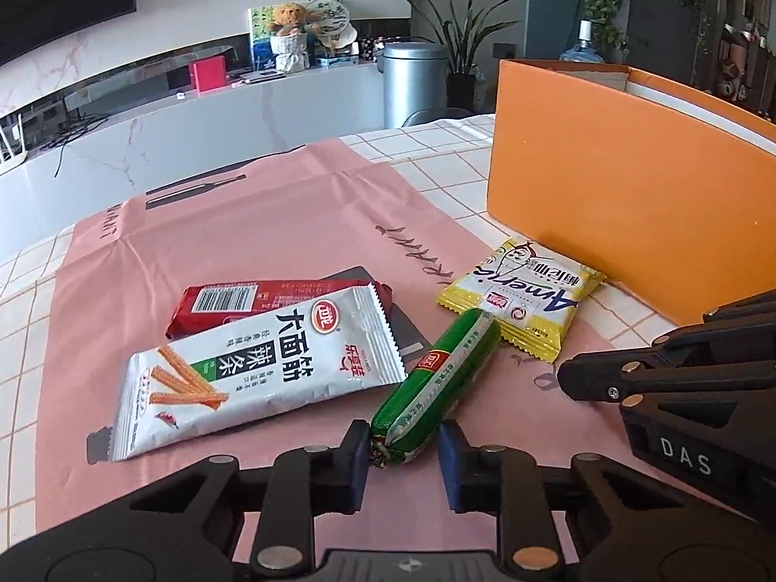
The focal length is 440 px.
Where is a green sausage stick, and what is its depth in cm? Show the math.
Position in the image: (437, 379)
Edges: (411, 371), (454, 405)
Size in pixels = √((454 - 411)² + (405 - 371)²) = 55 px
Actual size ≈ 2.1 cm
Depth = focal length × actual size / size in pixels = 440 × 2.1 / 55 = 16.8 cm
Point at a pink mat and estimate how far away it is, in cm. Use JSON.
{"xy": [268, 212], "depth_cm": 31.0}
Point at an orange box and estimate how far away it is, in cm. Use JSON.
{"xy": [641, 183], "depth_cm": 20.3}
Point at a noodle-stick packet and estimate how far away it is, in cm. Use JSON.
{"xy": [256, 370], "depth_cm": 17.4}
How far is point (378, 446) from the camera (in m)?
0.15
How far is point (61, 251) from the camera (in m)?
0.29
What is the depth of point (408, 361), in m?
0.20
